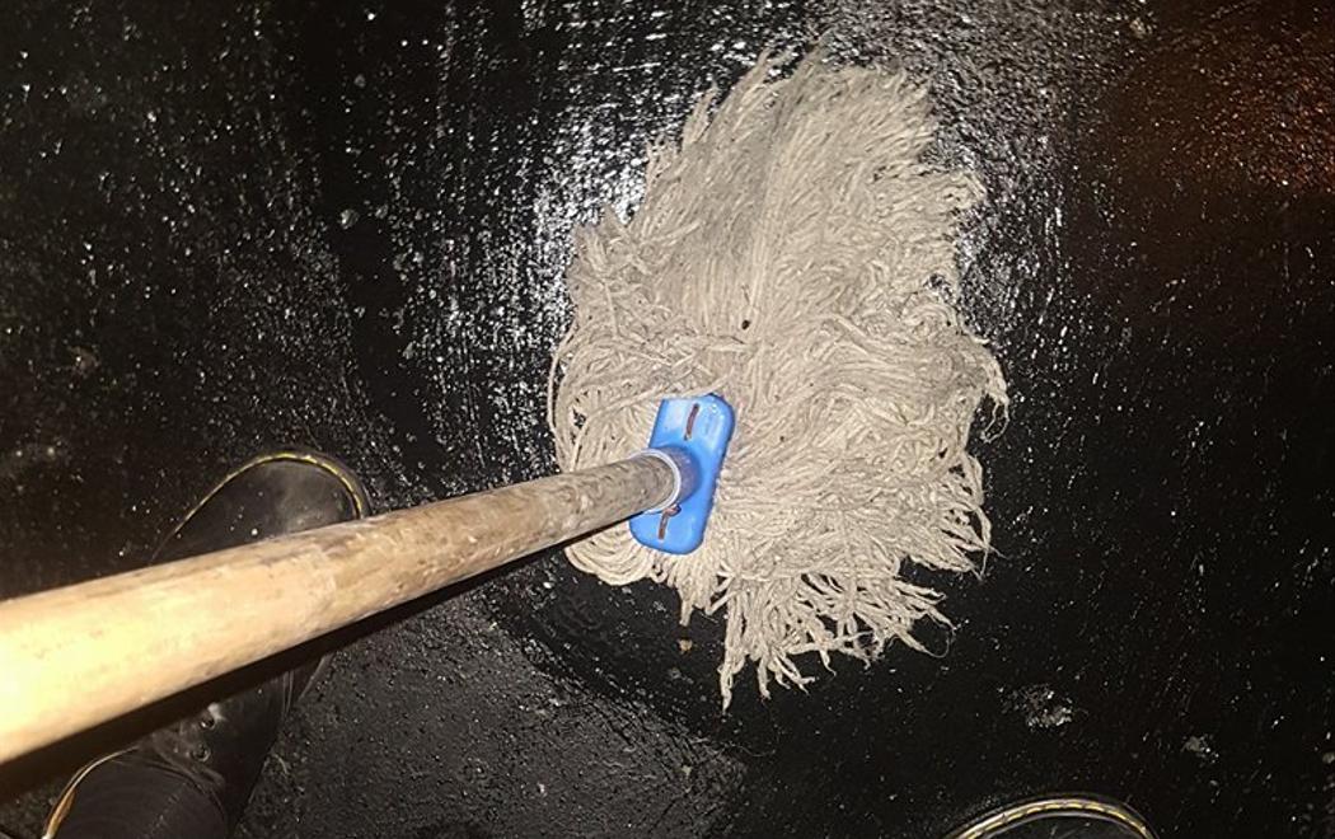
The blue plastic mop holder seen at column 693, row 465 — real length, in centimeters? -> It's 9.9 centimeters long.
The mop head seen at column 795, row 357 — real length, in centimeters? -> It's 39.2 centimeters long.
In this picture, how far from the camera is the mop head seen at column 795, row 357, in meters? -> About 1.071 meters from the camera.
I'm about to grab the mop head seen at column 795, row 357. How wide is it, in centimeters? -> roughly 27.7 centimeters
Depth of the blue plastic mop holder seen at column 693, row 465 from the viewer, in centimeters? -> Looks like 105.2 centimeters.
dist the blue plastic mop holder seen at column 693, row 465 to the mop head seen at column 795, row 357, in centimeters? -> Looks like 9.5 centimeters.
